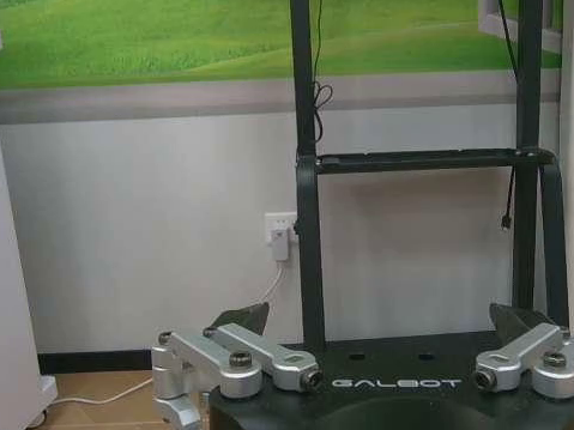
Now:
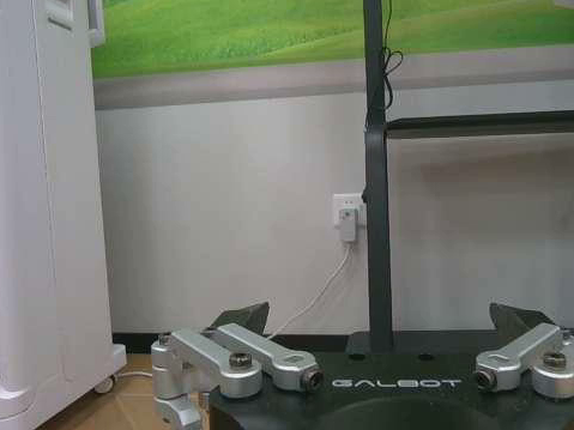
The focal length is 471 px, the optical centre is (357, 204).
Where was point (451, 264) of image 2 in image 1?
[379, 277]
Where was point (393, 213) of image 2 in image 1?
[324, 231]
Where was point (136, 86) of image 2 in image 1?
[44, 100]
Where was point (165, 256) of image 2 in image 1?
[91, 277]
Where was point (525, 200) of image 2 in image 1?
[448, 217]
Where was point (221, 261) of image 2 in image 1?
[151, 280]
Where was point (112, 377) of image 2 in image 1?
[44, 411]
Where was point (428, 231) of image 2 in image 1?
[358, 247]
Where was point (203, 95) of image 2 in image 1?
[122, 111]
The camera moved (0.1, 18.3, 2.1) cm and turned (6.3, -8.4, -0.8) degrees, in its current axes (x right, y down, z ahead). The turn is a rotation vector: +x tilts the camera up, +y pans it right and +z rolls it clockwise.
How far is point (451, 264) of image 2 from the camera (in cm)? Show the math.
Match in image 1: (379, 277)
Lens distortion: small
With the camera's turn undone = (379, 277) rotated by (-6.3, 8.4, 0.8) degrees = (449, 334)
Parallax in y = 334 − 264 = 70 px
Pixels from centre = 334 − 204 = 130 px
Depth = (focal length × move down − pixels from centre × move ahead) ÷ parallax = (471 × 18.3 − 130 × 2.1) ÷ 70 = (8619.3 − 273) ÷ 70 = 8346.3 ÷ 70 = 119.2 cm
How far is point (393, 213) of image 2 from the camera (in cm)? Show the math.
Match in image 1: (324, 231)
Lens distortion: small
With the camera's turn undone = (324, 231) rotated by (-6.3, 8.4, 0.8) degrees = (393, 284)
Parallax in y = 284 − 213 = 71 px
Pixels from centre = 284 − 204 = 80 px
Depth = (focal length × move down − pixels from centre × move ahead) ÷ parallax = (471 × 18.3 − 80 × 2.1) ÷ 71 = (8619.3 − 168) ÷ 71 = 8451.3 ÷ 71 = 119.0 cm
